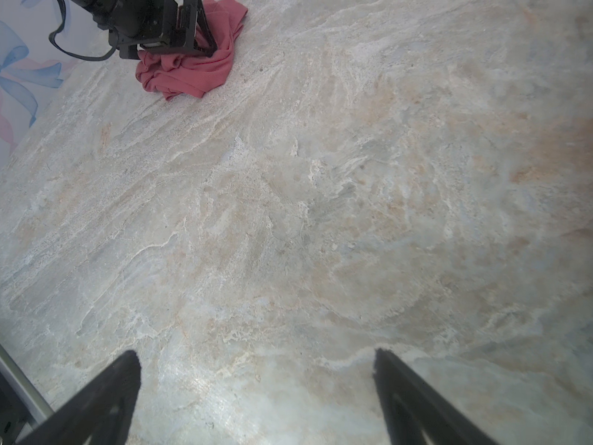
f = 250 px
Operator: Please tell me whether the point at (456, 277) or the point at (102, 228) is farther from the camera. Answer in JSON.
Robot: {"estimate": "point at (102, 228)"}
Operator: Give me the range from the camera to the point at (314, 411). Answer in mm. Answer in JSON.
Robot: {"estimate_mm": 221}
Operator: For this photo, is the point at (97, 44) or the point at (162, 138) closer to the camera? Answer in JSON.
Robot: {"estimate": "point at (162, 138)"}
Operator: Guess how far the point at (61, 267) is from the lens. Answer in mm. Answer in JSON.
Robot: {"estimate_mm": 299}
Operator: Tell me how far into the scene the point at (378, 109) sits, measured from the camera. Answer in mm. Answer in JSON.
Robot: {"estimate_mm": 304}
